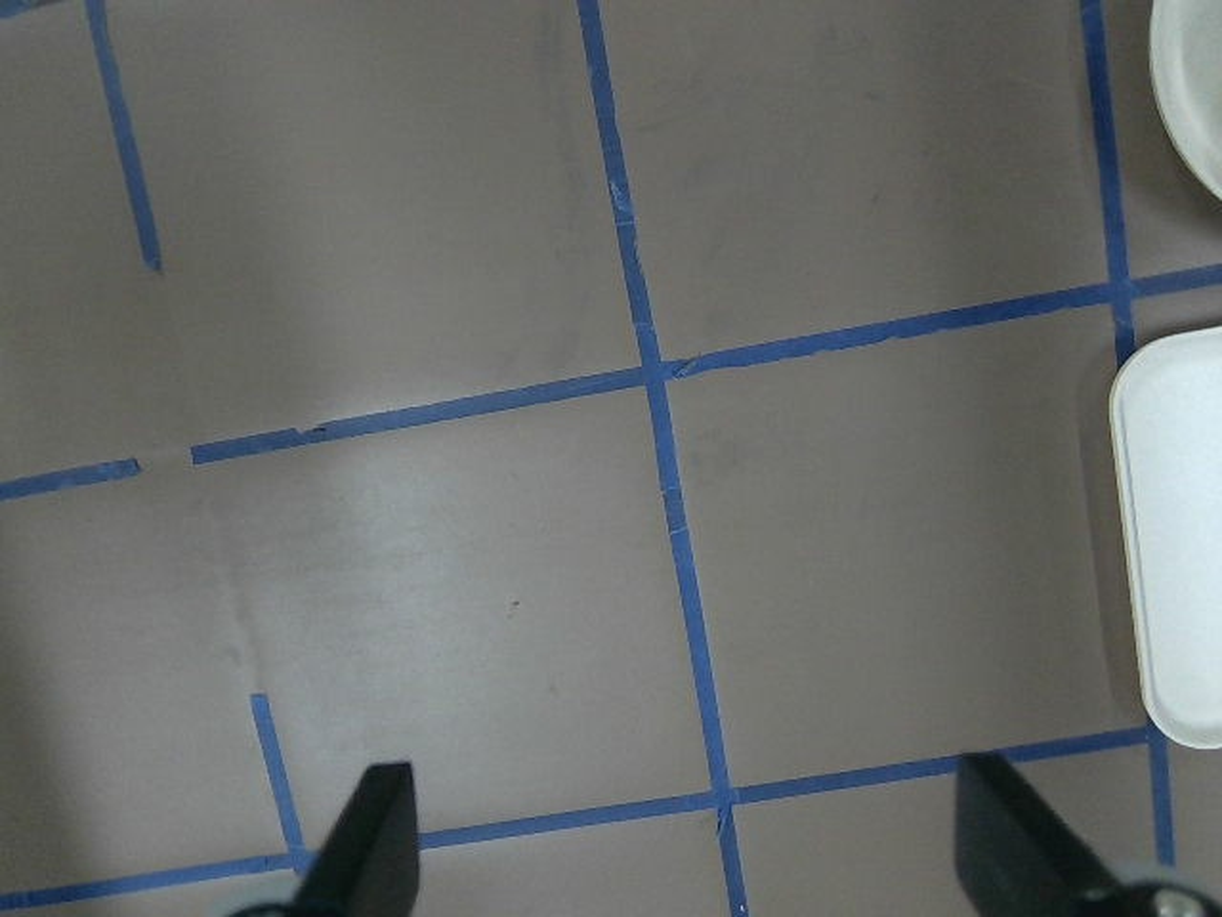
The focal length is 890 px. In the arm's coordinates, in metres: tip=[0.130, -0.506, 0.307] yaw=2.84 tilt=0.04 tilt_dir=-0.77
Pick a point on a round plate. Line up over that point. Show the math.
Round plate: pixel (1177, 81)
Where the gripper would land: (662, 514)
Error right in the image ~ 0.247 m
Error up in the image ~ 0.206 m
Image right, in the arm's axes = (cos(yaw), sin(yaw)) = (cos(2.84), sin(2.84)) = (-0.955, 0.297)
Image up, in the arm's axes = (-sin(yaw), cos(yaw)) = (-0.297, -0.955)
Move = error right * image right + error up * image up = 0.247 * (-0.955, 0.297) + 0.206 * (-0.297, -0.955) = (-0.297, -0.123) m
Target = tip + move = (0.130, -0.506) + (-0.297, -0.123) = (-0.167, -0.629) m
Length of the move = sqrt((-0.297)**2 + (-0.123)**2) = 0.321 m
Lined up to begin with (within 0.02 m)? 0.321 >= 0.02, so no
